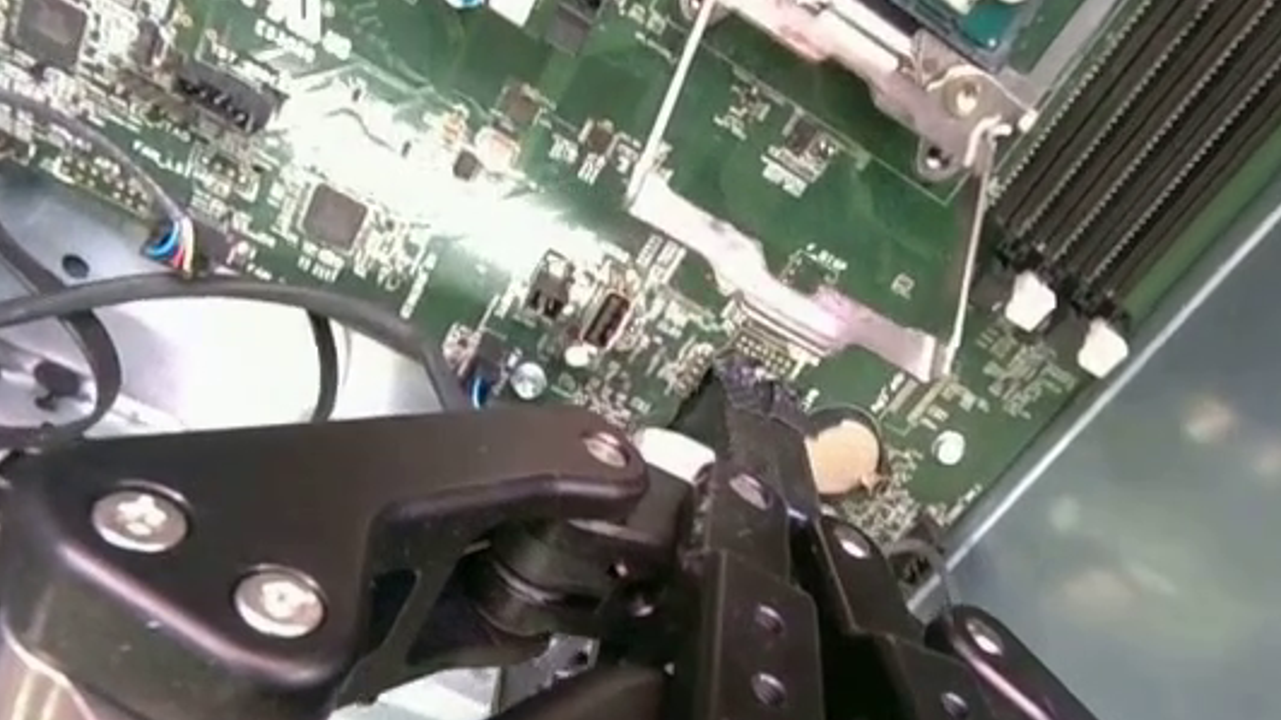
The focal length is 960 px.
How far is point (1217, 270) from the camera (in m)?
0.200
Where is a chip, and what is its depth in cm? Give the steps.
Location: (333, 217)
Opposite edges: (306, 206), (360, 233)
Span in the image = sqrt((360 - 306)**2 + (233 - 206)**2) = 60 px
Actual span ~ 1.2 cm
Distance = focal length * actual span / span in the image = 960 * 1.2 / 60 = 19.2 cm
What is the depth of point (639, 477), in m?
0.114
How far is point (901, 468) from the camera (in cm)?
23.4
